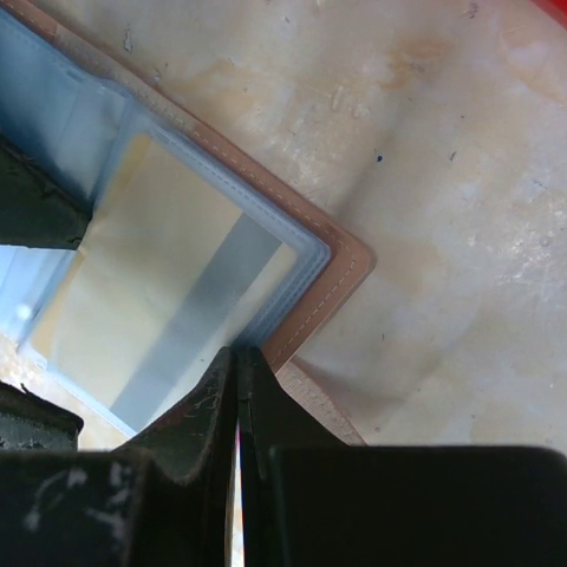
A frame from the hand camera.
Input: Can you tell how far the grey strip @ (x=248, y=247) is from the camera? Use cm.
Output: approximately 13.9 cm
